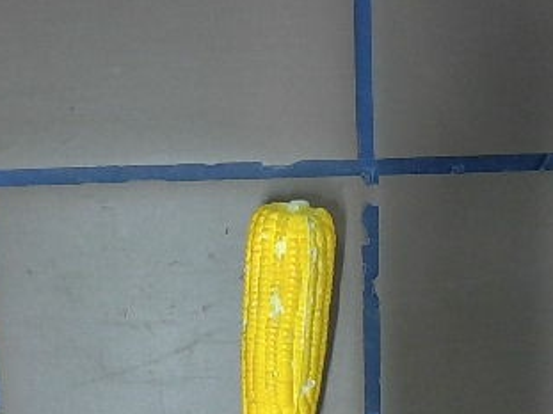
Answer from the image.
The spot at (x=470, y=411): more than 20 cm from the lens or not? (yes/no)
Yes
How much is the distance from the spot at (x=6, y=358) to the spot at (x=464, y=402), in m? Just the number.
0.283
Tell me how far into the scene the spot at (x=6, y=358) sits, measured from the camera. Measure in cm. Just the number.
50.8
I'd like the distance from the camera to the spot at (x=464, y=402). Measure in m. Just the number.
0.495
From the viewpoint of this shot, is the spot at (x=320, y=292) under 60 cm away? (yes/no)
Yes
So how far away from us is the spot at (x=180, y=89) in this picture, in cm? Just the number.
48.6
